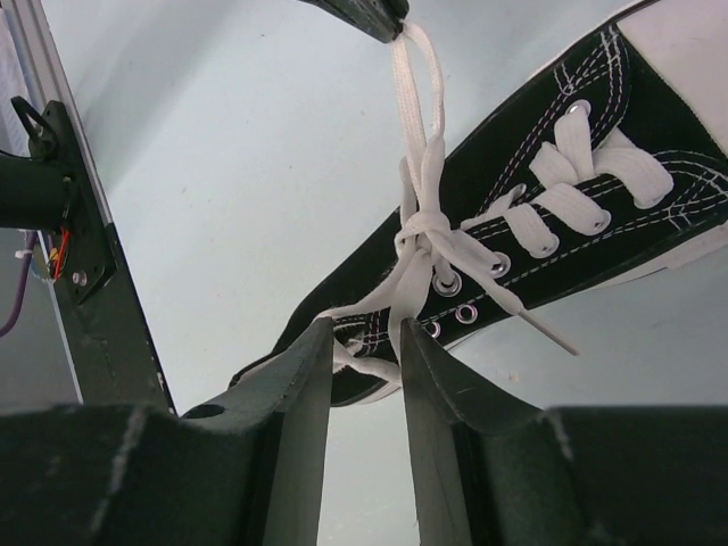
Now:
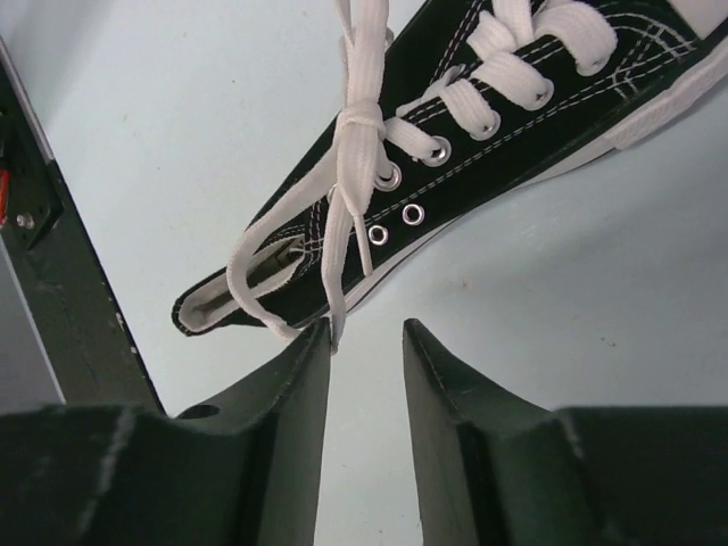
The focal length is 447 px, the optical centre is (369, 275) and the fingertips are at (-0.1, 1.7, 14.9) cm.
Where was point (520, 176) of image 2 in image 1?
[573, 288]
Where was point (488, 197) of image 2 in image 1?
[540, 303]
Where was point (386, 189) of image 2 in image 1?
[446, 294]
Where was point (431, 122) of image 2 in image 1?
[494, 239]
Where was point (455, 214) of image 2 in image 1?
[506, 315]
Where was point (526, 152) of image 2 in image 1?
[579, 268]
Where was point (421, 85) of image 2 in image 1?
[481, 196]
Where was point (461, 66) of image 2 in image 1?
[522, 186]
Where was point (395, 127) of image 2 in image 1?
[459, 240]
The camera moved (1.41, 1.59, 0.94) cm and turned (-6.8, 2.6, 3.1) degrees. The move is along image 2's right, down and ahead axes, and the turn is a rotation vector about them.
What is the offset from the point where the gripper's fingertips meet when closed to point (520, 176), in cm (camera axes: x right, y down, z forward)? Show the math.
Match in image 1: (573, 288)
Lens distortion: small
Without the rotation = (573, 288) rotated by (6.8, -2.6, -3.1) degrees = (549, 225)
Parallax in y = 225 - 176 = 49 px
Pixels from centre = 225 - 275 = -50 px
Depth = (focal length · move down - pixels from centre · move ahead) / parallax = (447 · 1.59 - (-50) · 0.94) / 49 = (710.73 - (-47)) / 49 = 757.73 / 49 = 15.5 cm
Right of the camera = (x - centre x) · depth / focal length = (520 - 369) · 15.5 / 447 = 5.2 cm
Down from the camera = (y - centre y) · depth / focal length = (176 - 275) · 15.5 / 447 = -3.4 cm
Offset = (right, down, depth) - fingertips = (5.2, -3.4, 15.5) - (-0.1, 1.7, 14.9) = (5.3, -5.1, 0.6) cm
Between the fingers? no
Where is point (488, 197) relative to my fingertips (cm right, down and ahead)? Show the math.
Match in image 1: (540, 303)
Lens distortion: small
Without the rotation = (540, 303) rotated by (6.8, -2.6, -3.1) degrees = (517, 241)
Parallax in y = 241 - 197 = 44 px
Pixels from centre = 241 - 275 = -34 px
Depth = (focal length · move down - pixels from centre · move ahead) / parallax = (447 · 1.59 - (-34) · 0.94) / 44 = (710.73 - (-31.96)) / 44 = 742.69 / 44 = 16.9 cm
Right of the camera = (x - centre x) · depth / focal length = (488 - 369) · 16.9 / 447 = 4.5 cm
Down from the camera = (y - centre y) · depth / focal length = (197 - 275) · 16.9 / 447 = -2.9 cm
Offset = (right, down, depth) - fingertips = (4.5, -2.9, 16.9) - (-0.1, 1.7, 14.9) = (4.6, -4.6, 2.0) cm
Between the fingers? no
